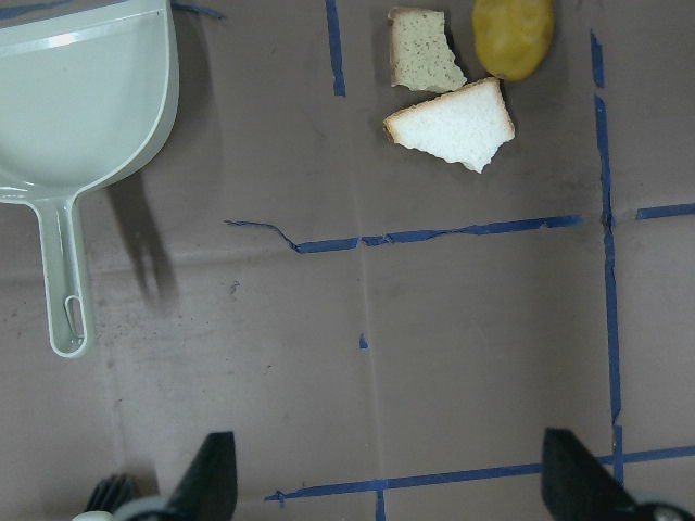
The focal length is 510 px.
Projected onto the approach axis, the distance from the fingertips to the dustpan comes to 314 mm.
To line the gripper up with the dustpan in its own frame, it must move 190 mm up.
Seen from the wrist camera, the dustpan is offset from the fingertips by 246 mm left.
